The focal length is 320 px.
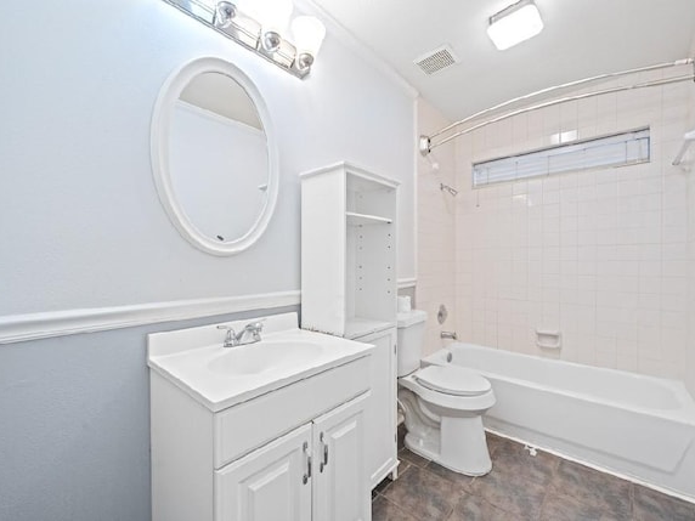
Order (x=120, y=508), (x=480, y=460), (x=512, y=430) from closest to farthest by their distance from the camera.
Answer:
(x=120, y=508) → (x=480, y=460) → (x=512, y=430)

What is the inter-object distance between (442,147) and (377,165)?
104 cm

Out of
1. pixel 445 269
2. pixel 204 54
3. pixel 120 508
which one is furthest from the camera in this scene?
pixel 445 269

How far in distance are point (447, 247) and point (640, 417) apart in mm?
1650

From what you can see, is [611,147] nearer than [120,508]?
No

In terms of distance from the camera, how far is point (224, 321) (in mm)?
1271

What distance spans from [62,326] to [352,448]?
102 centimetres

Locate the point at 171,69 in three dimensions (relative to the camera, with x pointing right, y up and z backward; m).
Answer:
(-0.64, 0.70, -1.13)

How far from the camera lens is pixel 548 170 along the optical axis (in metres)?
2.60

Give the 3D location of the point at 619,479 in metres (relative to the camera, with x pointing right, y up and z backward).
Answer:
(1.45, -1.17, -1.76)

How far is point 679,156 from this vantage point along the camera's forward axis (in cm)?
194

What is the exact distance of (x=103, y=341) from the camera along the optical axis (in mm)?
966

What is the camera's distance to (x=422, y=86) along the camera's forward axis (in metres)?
2.39

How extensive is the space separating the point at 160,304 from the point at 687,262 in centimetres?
295

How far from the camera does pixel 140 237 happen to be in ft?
3.42

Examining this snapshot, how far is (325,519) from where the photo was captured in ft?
3.44

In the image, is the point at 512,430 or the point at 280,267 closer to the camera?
the point at 280,267

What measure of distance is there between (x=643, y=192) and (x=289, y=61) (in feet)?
8.06

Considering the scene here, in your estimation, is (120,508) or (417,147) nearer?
(120,508)

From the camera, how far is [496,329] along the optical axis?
2.80m

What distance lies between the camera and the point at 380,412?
5.38 ft

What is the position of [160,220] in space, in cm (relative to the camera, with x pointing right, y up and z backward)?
(-66, 14, -109)

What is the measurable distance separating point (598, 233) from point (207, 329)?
269 centimetres
